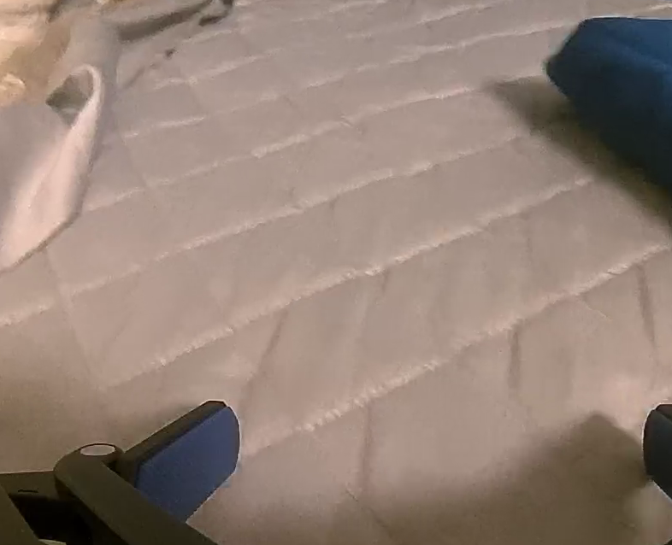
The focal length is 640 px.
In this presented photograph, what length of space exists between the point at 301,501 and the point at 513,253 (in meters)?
0.101

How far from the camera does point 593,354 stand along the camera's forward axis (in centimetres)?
15.9

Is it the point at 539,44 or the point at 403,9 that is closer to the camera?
the point at 539,44

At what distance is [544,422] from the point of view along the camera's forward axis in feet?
0.479

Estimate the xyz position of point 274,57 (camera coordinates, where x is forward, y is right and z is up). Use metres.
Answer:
(0.310, -0.033, 0.108)

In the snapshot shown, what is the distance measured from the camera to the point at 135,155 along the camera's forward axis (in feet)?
0.817

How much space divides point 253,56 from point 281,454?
8.96 inches

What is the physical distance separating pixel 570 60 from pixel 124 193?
18.0 cm

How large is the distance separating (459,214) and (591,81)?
0.078 metres

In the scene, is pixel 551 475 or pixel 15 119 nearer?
pixel 551 475

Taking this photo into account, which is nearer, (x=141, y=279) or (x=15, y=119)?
(x=141, y=279)

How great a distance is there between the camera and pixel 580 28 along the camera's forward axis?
0.738 feet

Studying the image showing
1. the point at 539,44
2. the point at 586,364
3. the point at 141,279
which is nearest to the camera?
the point at 586,364

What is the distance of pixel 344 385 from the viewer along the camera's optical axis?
161mm

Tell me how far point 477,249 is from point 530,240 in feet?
0.060

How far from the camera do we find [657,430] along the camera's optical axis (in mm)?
119

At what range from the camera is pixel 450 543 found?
0.126m

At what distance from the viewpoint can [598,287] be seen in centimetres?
17.7

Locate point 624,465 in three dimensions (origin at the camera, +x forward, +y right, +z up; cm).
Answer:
(13.3, 6.7, -4.6)

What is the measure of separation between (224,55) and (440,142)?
138 mm

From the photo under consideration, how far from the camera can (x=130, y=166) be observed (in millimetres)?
244

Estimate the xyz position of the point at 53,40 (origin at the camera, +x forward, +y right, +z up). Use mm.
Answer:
(283, -146, 114)

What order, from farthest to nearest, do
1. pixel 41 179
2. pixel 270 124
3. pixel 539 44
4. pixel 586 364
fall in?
1. pixel 539 44
2. pixel 270 124
3. pixel 41 179
4. pixel 586 364
